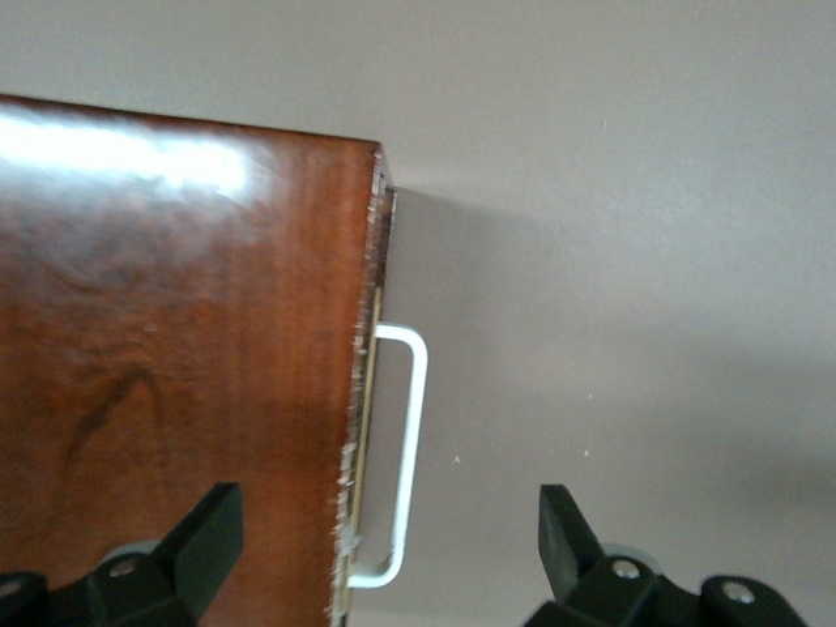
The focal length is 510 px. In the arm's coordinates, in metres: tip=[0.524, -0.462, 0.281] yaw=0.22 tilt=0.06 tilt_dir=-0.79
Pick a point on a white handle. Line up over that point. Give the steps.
White handle: at (408, 446)
Going straight down, the gripper lands at: (400, 344)
Offset right in the picture ~ 0.005 m
Offset up in the picture ~ -0.094 m
Picture right, in the arm's axes = (cos(yaw), sin(yaw)) = (cos(0.22), sin(0.22)) = (0.976, 0.218)
Picture up, in the arm's axes = (-sin(yaw), cos(yaw)) = (-0.218, 0.976)
Move = offset right * picture right + offset up * picture up = 0.005 * (0.976, 0.218) + (-0.094) * (-0.218, 0.976) = (0.025, -0.091) m
Goal = tip + move = (0.524, -0.462) + (0.025, -0.091) = (0.549, -0.553) m
Length of the move = sqrt(0.025**2 + (-0.091)**2) = 0.094 m
Already lined up (within 0.02 m)? 0.094 >= 0.02, so no
